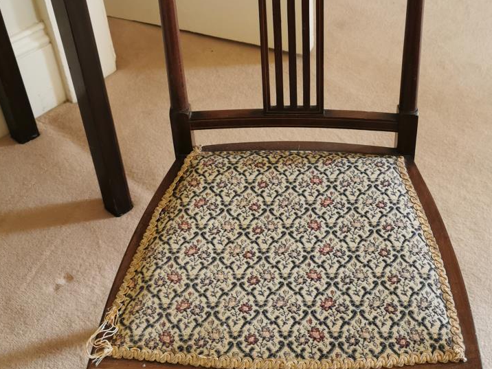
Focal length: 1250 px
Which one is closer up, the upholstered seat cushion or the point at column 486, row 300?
the upholstered seat cushion

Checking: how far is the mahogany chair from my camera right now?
1.47 metres

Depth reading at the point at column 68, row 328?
1.79 metres

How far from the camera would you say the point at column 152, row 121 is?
2.18 metres

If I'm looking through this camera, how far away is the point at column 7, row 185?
2.04 metres

